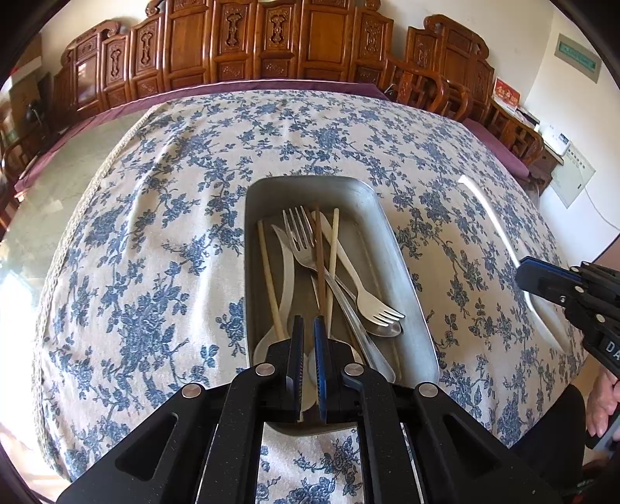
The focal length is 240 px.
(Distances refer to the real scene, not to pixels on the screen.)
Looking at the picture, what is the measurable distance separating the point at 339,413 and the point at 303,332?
4.7 cm

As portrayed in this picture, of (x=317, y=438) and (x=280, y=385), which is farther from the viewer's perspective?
(x=317, y=438)

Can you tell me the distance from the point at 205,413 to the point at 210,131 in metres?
0.43

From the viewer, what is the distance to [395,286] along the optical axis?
0.19 meters

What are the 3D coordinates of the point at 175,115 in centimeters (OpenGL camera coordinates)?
(-29.6, 32.7, -38.9)

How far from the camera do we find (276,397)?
0.07m

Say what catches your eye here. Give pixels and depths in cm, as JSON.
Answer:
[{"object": "brown chopstick", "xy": [319, 252], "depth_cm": 21.4}, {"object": "metal tray", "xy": [388, 233], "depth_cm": 19.6}]

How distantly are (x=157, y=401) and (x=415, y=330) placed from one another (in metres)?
0.21

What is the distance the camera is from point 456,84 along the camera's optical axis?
59.9cm

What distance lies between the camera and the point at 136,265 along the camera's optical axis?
20.3 centimetres

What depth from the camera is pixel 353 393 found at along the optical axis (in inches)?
2.80

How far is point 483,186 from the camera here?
14.72 inches

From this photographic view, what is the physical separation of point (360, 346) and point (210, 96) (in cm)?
64.4

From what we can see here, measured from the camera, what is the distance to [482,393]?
0.17 meters

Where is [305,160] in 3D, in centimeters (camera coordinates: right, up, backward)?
(-0.6, 14.9, -32.2)

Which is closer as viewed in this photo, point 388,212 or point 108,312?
point 108,312

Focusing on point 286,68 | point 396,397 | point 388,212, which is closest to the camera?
point 396,397

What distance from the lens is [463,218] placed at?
0.30 meters
